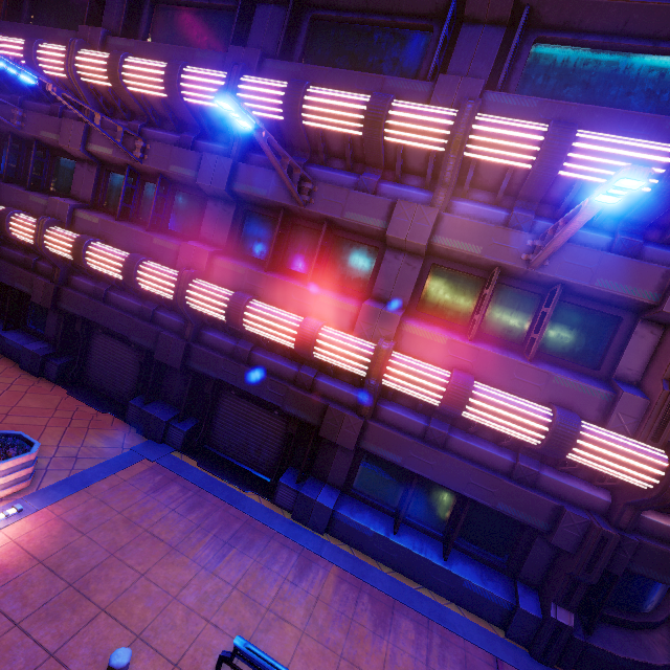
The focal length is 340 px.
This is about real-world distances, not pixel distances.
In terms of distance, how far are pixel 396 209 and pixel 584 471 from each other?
21.4 ft

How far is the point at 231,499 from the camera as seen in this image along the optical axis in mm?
8039

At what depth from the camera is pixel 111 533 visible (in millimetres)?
6270

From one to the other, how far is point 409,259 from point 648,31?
5.63 metres

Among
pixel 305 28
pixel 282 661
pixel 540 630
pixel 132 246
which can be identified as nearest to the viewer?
pixel 282 661

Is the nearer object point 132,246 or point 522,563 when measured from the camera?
point 522,563

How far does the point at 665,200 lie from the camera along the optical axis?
5480 millimetres

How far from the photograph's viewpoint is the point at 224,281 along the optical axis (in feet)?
27.6

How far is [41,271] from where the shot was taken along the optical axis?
1076cm

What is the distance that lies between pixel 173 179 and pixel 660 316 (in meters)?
11.3

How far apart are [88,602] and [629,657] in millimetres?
9729

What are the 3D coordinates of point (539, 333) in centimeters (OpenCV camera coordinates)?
(400, -3, 655)

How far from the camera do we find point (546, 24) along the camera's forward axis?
6473mm

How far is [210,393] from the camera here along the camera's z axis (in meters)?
9.06

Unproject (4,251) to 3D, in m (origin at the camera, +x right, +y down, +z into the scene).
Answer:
(-11.06, -2.79, 11.22)

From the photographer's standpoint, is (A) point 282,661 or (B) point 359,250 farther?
(B) point 359,250

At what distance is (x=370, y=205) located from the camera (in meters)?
7.23

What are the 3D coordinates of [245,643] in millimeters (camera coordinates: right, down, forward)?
(-1090, 3753, 4078)

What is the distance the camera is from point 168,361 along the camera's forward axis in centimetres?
892

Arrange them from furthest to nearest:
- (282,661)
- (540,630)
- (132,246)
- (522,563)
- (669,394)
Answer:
(132,246) > (522,563) > (540,630) > (669,394) > (282,661)

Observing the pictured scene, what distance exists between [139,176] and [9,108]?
508 centimetres

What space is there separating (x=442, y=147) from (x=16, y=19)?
1450cm

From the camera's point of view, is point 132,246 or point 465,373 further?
point 132,246
